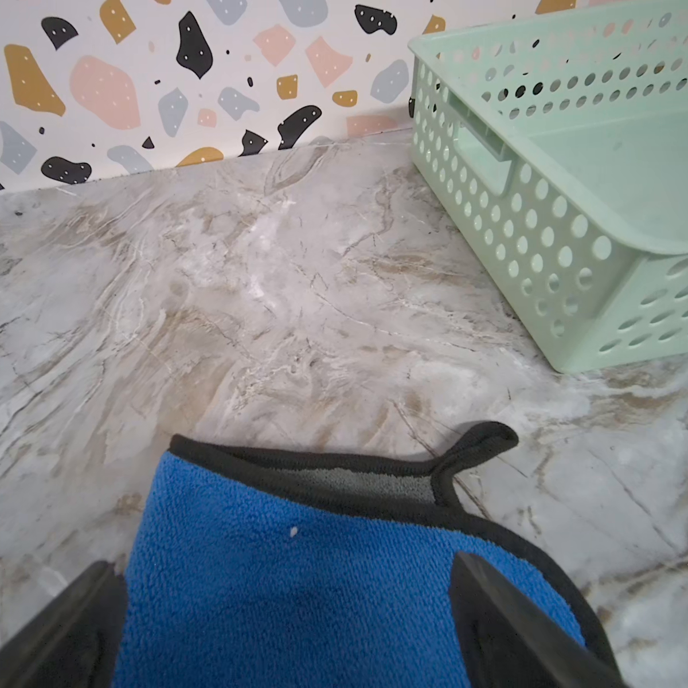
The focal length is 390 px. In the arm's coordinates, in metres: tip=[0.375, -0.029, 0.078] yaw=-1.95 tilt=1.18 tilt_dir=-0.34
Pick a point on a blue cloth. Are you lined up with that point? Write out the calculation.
Blue cloth: at (257, 605)
Where the gripper would land if lowered vertically: (300, 604)
Offset right in the picture ≈ -0.014 m
Offset up in the picture ≈ 0.000 m
Picture right, in the arm's axes = (cos(yaw), sin(yaw)) = (cos(-1.95), sin(-1.95)) = (-0.370, -0.929)
Picture up, in the arm's axes = (-sin(yaw), cos(yaw)) = (0.929, -0.370)
Move = offset right × picture right + offset up × picture up = -0.014 × (-0.370, -0.929) + 0.000 × (0.929, -0.370) = (0.005, 0.013) m
New position = tip + move = (0.375, -0.029) + (0.005, 0.013) = (0.380, -0.016) m
Length of the move = √(0.005² + 0.013²) = 0.014 m
Lined up (within 0.02 m)? 0.014 < 0.02, so yes
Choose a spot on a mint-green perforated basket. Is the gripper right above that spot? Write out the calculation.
Mint-green perforated basket: at (628, 137)
Where the gripper would land if lowered vertically: (300, 604)
Offset right in the picture ≈ 0.279 m
Offset up in the picture ≈ 0.313 m
Picture right, in the arm's axes = (cos(yaw), sin(yaw)) = (cos(-1.95), sin(-1.95)) = (-0.370, -0.929)
Picture up, in the arm's axes = (-sin(yaw), cos(yaw)) = (0.929, -0.370)
Move = offset right × picture right + offset up × picture up = 0.279 × (-0.370, -0.929) + 0.313 × (0.929, -0.370) = (0.188, -0.375) m
New position = tip + move = (0.375, -0.029) + (0.188, -0.375) = (0.563, -0.404) m
Length of the move = √(0.188² + (-0.375)²) = 0.419 m
Lined up (within 0.02 m)? 0.419 ≥ 0.02, so no
